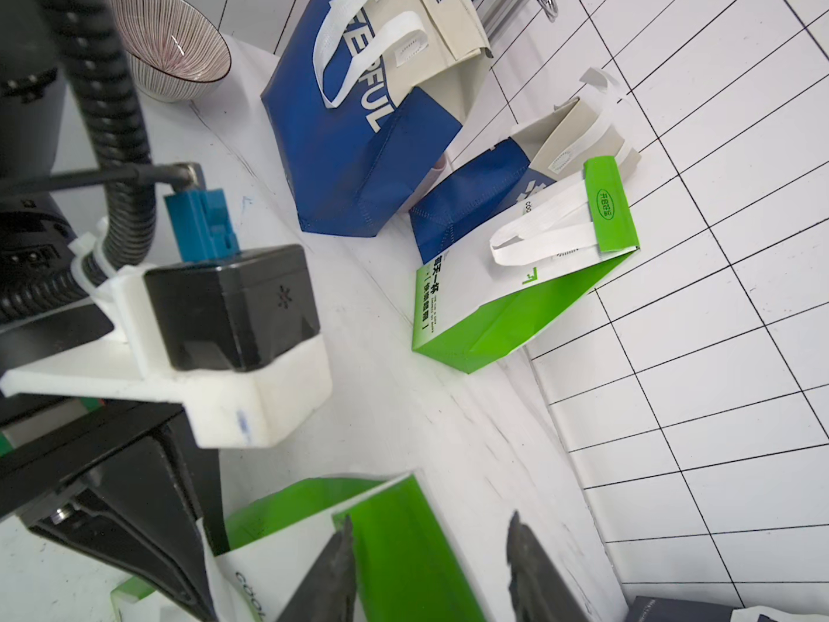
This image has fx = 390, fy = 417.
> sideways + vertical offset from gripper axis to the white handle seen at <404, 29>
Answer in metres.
left: 0.025 metres / up: 0.150 metres
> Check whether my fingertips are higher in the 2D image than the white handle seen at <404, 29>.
no
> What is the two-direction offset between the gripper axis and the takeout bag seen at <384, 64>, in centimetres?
left: 4.4 centimetres / up: 12.7 centimetres
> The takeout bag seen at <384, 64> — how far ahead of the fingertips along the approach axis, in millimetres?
approximately 348 millimetres
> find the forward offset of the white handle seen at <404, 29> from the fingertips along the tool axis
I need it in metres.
approximately 0.345 metres
